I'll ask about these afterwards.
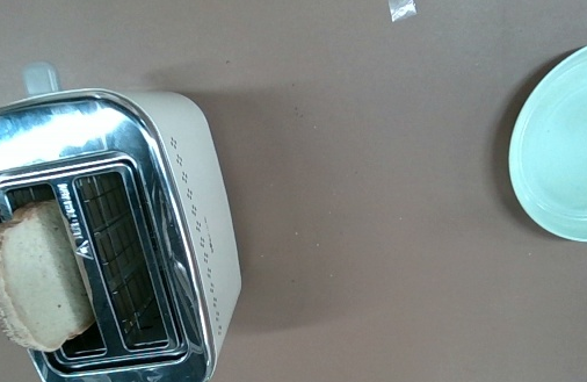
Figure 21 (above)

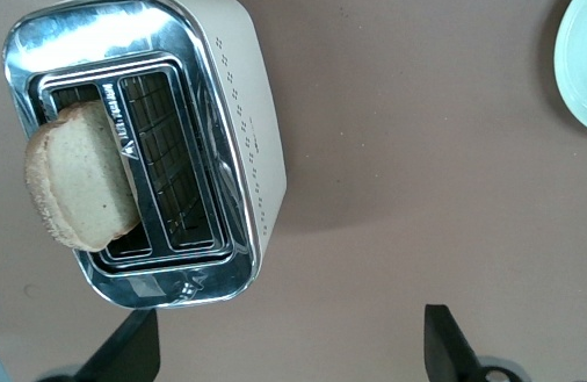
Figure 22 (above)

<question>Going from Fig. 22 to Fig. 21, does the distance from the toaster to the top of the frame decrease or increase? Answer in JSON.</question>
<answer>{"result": "increase"}</answer>
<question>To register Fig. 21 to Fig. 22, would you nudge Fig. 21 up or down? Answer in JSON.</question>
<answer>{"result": "up"}</answer>
